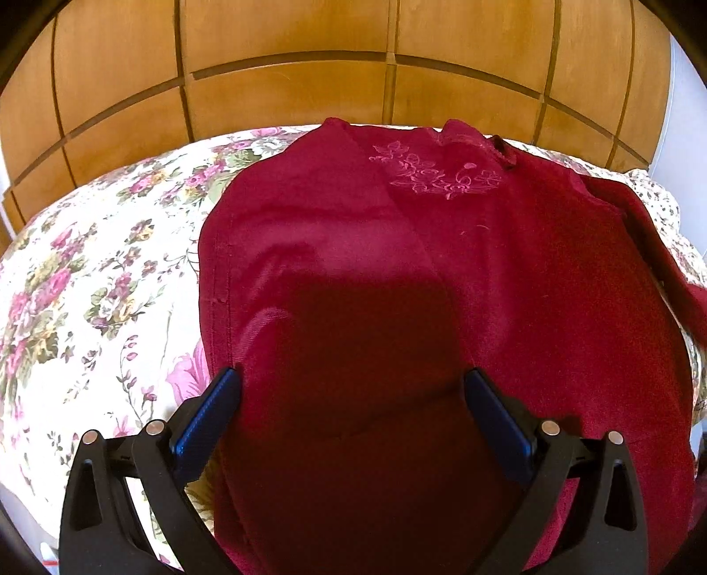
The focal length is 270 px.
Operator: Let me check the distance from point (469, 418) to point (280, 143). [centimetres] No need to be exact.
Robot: 34 centimetres
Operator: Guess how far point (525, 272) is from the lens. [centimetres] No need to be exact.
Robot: 14 centimetres
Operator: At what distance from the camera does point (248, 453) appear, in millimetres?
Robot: 84 millimetres
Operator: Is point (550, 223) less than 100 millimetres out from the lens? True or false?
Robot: false
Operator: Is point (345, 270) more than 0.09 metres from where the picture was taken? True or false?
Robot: true
